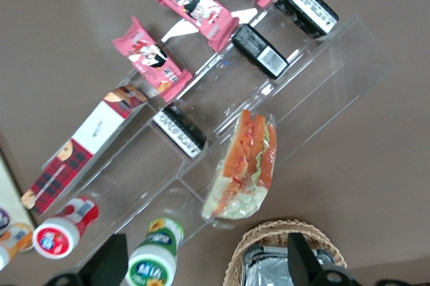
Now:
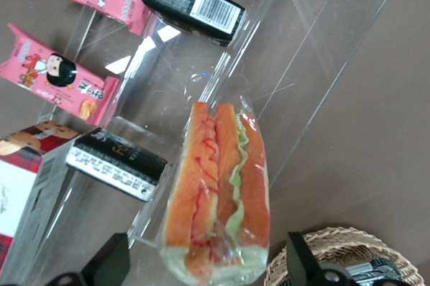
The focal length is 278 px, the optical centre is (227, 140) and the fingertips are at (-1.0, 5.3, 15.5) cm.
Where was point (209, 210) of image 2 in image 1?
[244, 168]
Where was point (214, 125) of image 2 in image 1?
[252, 126]
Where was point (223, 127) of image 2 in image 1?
[257, 129]
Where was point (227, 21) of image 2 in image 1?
[277, 68]
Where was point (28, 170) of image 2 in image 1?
[120, 115]
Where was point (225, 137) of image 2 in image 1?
[257, 135]
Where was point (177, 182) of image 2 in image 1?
[230, 150]
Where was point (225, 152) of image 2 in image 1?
[255, 143]
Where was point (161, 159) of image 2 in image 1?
[204, 134]
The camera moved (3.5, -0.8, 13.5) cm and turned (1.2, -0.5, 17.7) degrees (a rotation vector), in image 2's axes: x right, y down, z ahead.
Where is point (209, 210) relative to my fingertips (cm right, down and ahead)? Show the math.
Match in image 1: (244, 168)
Lens distortion: small
Corrected for the turn = (244, 168) rotated by (-1.2, 0.5, -17.7) degrees = (255, 167)
Shift in x = 255 − 209 = 46 px
Pixels from centre = 255 − 227 = 28 px
Depth = (focal length × move right − pixels from centre × move ahead) / shift = (278 × 3.5 − 28 × 13.5) / 46 = (973 − 378) / 46 = 595 / 46 = 12.9 cm
Right of the camera = (x − centre x) × depth / focal length = (209 − 227) × 12.9 / 278 = -0.8 cm
Down from the camera = (y − centre y) × depth / focal length = (210 − 140) × 12.9 / 278 = 3.2 cm
Offset = (right, down, depth) − fingertips = (-0.8, 3.2, 12.9) − (-1.0, 5.3, 15.5) = (0.2, -2.1, -2.6) cm
Between the fingers? no
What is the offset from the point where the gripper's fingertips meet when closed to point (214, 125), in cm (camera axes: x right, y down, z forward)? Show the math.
Match in image 1: (252, 126)
Lens distortion: small
Corrected for the turn = (252, 126) rotated by (-1.2, 0.5, -17.7) degrees = (250, 124)
Shift in x = 250 − 214 = 36 px
Pixels from centre = 250 − 227 = 23 px
Depth = (focal length × move right − pixels from centre × move ahead) / shift = (278 × 3.5 − 23 × 13.5) / 36 = (973 − 310.5) / 36 = 662.5 / 36 = 18.4 cm
Right of the camera = (x − centre x) × depth / focal length = (214 − 227) × 18.4 / 278 = -0.9 cm
Down from the camera = (y − centre y) × depth / focal length = (125 − 140) × 18.4 / 278 = -1.0 cm
Offset = (right, down, depth) − fingertips = (-0.9, -1.0, 18.4) − (-1.0, 5.3, 15.5) = (0.1, -6.3, 2.9) cm
Between the fingers? no
